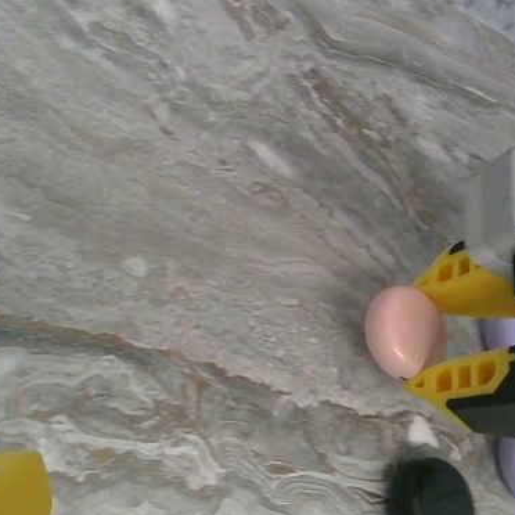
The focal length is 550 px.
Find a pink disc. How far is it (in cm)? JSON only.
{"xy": [403, 321], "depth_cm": 27.8}
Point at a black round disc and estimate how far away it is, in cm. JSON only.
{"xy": [431, 512], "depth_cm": 26.1}
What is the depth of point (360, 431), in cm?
28.2
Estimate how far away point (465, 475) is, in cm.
30.8
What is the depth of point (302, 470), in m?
0.257
